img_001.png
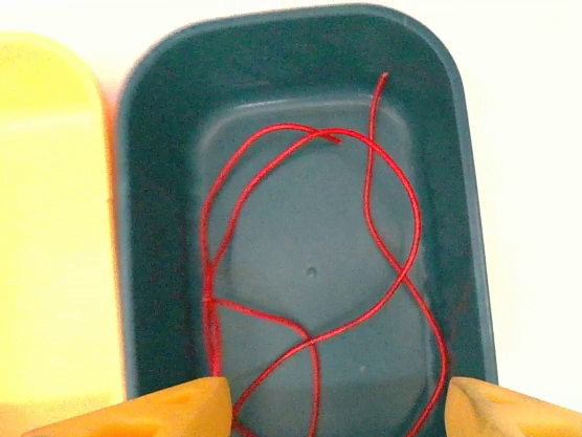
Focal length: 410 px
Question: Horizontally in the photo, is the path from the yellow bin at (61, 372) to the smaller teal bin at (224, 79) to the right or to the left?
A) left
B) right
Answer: B) right

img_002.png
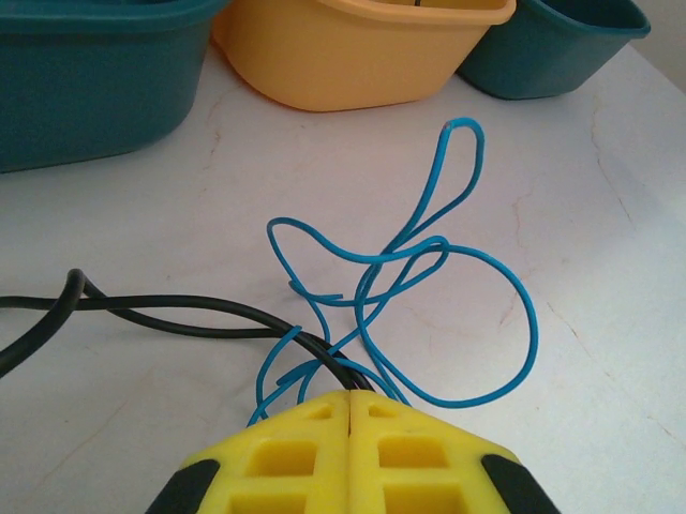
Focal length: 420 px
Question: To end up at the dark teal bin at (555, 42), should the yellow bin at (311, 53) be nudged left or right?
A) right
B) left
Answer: A) right

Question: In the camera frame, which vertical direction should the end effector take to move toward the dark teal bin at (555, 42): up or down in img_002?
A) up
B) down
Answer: A) up

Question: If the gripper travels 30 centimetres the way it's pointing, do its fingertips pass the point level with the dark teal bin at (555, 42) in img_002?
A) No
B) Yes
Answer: B) Yes

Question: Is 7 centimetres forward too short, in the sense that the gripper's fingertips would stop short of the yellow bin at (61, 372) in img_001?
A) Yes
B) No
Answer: A) Yes

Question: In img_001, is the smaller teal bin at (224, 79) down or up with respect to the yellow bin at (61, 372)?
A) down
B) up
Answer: B) up

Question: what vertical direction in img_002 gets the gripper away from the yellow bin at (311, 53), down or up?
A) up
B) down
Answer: B) down

